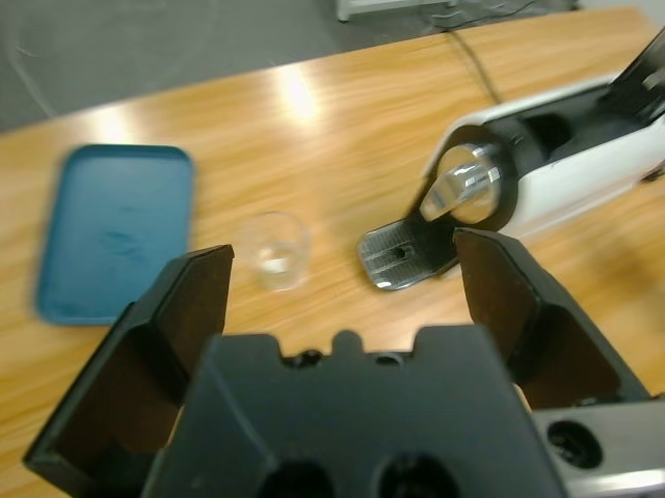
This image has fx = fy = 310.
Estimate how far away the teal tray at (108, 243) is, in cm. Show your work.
Actual size ≈ 17.3 cm
Edge pixels: (46, 231), (191, 240)
Apparent size = √((191 - 46)² + (240 - 231)²) = 145 px
Depth = focal length · actual size / apparent size = 310 · 17.3 / 145 = 37.0 cm
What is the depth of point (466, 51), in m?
0.557
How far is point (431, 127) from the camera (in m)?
0.493
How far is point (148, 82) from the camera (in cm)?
133.4
